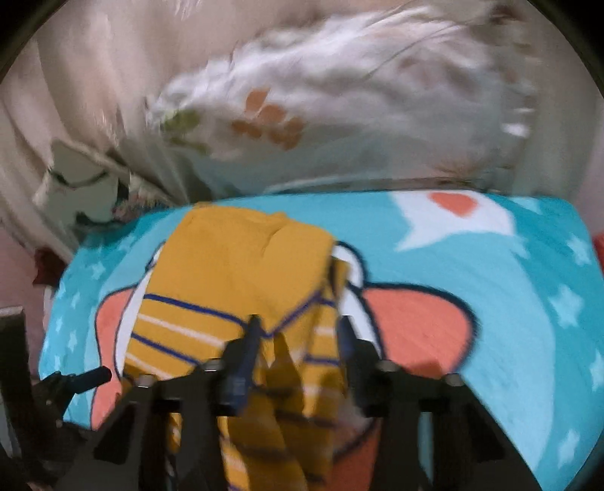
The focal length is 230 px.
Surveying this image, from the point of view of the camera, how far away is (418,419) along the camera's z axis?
0.050 metres

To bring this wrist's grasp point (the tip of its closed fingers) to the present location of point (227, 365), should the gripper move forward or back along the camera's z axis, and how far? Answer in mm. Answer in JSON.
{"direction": "back", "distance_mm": 49}

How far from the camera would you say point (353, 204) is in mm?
262

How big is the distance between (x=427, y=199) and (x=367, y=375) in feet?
0.749

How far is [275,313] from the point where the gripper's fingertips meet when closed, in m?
0.025

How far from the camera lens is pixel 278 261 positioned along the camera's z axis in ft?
0.560

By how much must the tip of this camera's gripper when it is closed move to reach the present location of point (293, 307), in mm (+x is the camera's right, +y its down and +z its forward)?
(-4, -6, 18)

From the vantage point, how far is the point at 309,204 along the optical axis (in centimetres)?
28.2

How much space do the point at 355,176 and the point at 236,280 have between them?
0.582ft

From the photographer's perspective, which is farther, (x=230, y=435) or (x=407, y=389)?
(x=230, y=435)

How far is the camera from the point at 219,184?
33.5cm

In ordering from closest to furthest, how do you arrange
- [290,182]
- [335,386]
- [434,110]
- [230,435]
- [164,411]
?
[164,411] < [230,435] < [335,386] < [434,110] < [290,182]

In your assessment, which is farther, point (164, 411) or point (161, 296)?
point (161, 296)

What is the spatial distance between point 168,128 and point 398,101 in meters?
0.268

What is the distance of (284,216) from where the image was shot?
215 millimetres

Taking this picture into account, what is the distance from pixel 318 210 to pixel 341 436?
9.29 inches

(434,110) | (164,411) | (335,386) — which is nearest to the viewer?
(164,411)

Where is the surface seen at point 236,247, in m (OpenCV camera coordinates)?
(-0.055, -0.010, 0.200)

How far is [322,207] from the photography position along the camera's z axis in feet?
0.897

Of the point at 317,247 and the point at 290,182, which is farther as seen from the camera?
the point at 290,182

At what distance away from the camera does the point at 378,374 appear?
75 mm

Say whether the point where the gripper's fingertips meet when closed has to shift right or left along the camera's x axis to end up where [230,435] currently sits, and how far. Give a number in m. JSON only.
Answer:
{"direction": "left", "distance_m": 0.041}

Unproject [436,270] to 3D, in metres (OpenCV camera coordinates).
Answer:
(0.127, 0.010, 0.187)

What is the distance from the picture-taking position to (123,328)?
253 millimetres

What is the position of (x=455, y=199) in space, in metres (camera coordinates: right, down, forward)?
(0.184, -0.070, 0.219)

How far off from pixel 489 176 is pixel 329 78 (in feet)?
0.793

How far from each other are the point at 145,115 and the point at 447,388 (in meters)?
0.401
